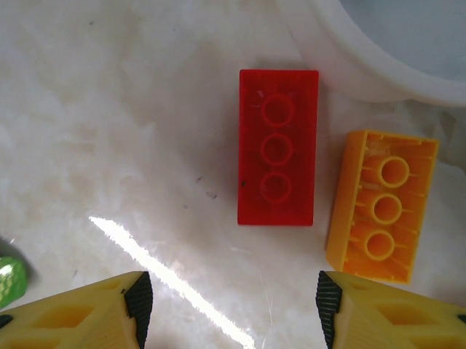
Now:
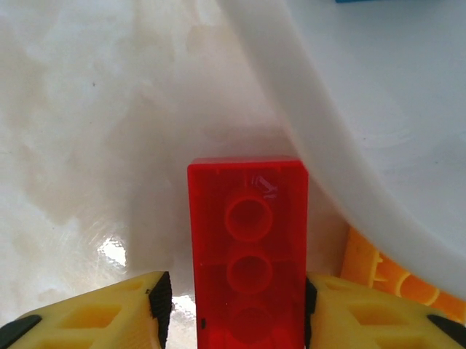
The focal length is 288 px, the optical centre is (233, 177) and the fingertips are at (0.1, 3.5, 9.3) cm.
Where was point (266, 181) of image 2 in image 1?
[290, 86]
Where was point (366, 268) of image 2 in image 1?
[356, 159]
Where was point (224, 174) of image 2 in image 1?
[263, 77]
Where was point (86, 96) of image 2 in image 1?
[168, 38]
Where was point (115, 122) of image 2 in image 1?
[186, 57]
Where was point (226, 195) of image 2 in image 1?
[263, 92]
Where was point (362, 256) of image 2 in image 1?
[354, 152]
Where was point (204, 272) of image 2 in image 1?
[246, 154]
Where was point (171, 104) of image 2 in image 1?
[225, 46]
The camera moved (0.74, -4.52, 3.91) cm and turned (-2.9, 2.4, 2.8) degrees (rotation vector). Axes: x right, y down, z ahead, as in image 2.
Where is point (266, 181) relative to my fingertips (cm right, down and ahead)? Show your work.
Match in image 1: (290, 86)
Lens distortion: small
Corrected for the turn = (290, 86) rotated by (2.9, -2.4, -2.8) degrees = (274, 68)
Disparity in y = 68 - 181 = -113 px
Pixels from centre = 68 - 177 = -109 px
Depth = (focal length * move down - pixels from centre * move ahead) / disparity = (288 * (-4.52) - (-109) * 3.91) / (-113) = (-1301.76 - (-426.19)) / (-113) = -875.57 / (-113) = 7.7 cm
Right of the camera = (x - centre x) * depth / focal length = (266 - 233) * 7.7 / 288 = 0.9 cm
Down from the camera = (y - centre y) * depth / focal length = (181 - 177) * 7.7 / 288 = 0.1 cm
From the fingertips = (right, down, depth) - fingertips = (0.9, 0.1, 7.7) - (0.1, 3.5, 9.3) = (0.8, -3.4, -1.6) cm
Between the fingers? no
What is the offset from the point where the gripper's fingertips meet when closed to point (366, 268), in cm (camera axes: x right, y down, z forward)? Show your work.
Match in image 1: (356, 159)
Lens distortion: small
Corrected for the turn = (356, 159) rotated by (2.9, -2.4, -2.8) degrees = (341, 139)
Disparity in y = 139 - 268 = -129 px
Pixels from centre = 139 - 177 = -38 px
Depth = (focal length * move down - pixels from centre * move ahead) / disparity = (288 * (-4.52) - (-38) * 3.91) / (-129) = (-1301.76 - (-148.58)) / (-129) = -1153.18 / (-129) = 8.9 cm
Right of the camera = (x - centre x) * depth / focal length = (366 - 233) * 8.9 / 288 = 4.1 cm
Down from the camera = (y - centre y) * depth / focal length = (268 - 177) * 8.9 / 288 = 2.8 cm
From the fingertips = (right, down, depth) - fingertips = (4.1, 2.8, 8.9) - (0.1, 3.5, 9.3) = (4.0, -0.7, -0.4) cm
Between the fingers? maybe
